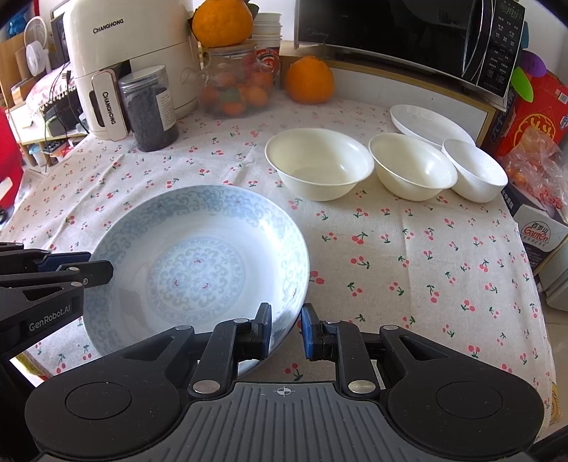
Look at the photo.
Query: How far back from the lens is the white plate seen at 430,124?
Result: Roughly 0.428 meters.
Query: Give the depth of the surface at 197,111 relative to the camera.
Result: Roughly 0.411 meters.
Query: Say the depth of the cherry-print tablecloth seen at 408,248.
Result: Roughly 0.234 meters.
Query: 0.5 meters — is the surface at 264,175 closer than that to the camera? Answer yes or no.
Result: Yes.
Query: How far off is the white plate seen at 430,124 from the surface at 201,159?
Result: Roughly 0.429 meters.
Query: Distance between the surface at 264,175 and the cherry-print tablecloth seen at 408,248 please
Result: Roughly 0.173 meters.
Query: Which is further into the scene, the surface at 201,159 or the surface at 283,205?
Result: The surface at 201,159.
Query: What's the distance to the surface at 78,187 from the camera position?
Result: Roughly 0.288 meters.
